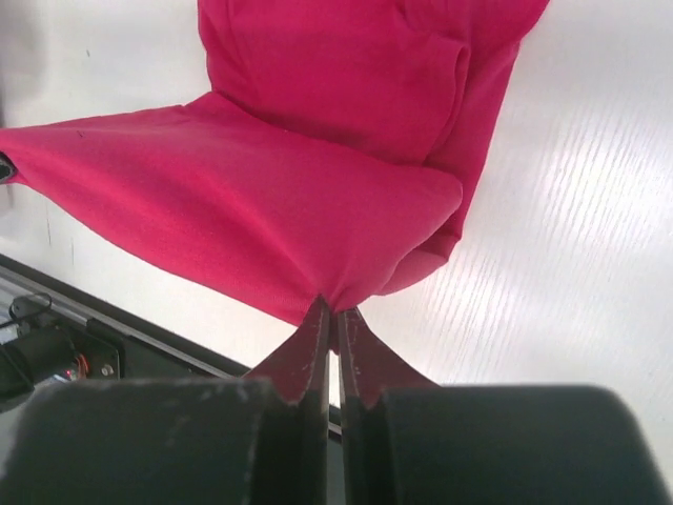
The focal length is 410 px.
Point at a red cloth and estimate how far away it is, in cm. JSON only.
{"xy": [365, 134], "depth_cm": 29.4}
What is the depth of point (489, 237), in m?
0.300
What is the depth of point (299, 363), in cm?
8.5
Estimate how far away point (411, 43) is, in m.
0.265
